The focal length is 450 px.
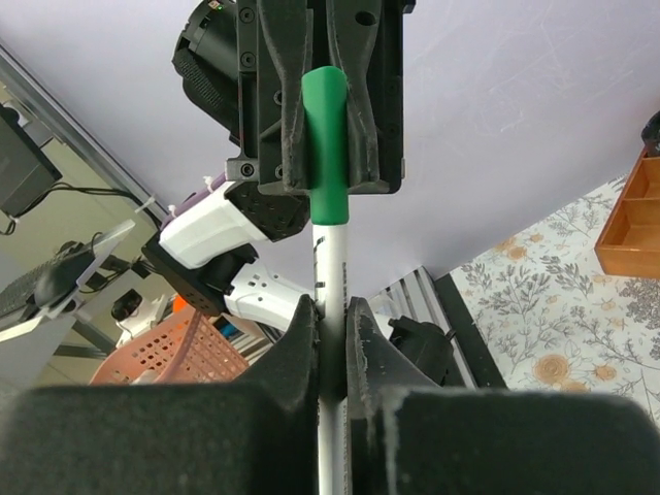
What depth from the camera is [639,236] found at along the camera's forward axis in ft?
1.837

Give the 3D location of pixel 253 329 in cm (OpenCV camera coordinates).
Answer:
(-16.5, 17.7, 96.1)

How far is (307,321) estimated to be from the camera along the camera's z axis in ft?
0.384

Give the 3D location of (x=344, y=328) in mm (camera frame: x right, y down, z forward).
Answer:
(4, 20, 112)

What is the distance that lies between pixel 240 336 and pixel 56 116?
0.572m

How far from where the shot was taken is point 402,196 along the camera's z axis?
0.736 metres

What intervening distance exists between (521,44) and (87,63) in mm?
607

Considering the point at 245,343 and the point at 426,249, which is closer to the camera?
the point at 426,249

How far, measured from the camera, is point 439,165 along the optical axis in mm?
712

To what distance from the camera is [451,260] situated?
802 millimetres

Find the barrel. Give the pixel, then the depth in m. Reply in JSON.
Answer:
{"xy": [332, 278], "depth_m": 0.128}

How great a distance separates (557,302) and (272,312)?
36.8 cm

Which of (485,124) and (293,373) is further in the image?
(485,124)

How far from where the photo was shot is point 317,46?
0.517ft

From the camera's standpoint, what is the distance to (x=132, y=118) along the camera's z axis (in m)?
0.656

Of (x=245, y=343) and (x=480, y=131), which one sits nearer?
(x=480, y=131)

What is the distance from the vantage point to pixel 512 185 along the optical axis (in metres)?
0.734

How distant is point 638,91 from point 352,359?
784 millimetres
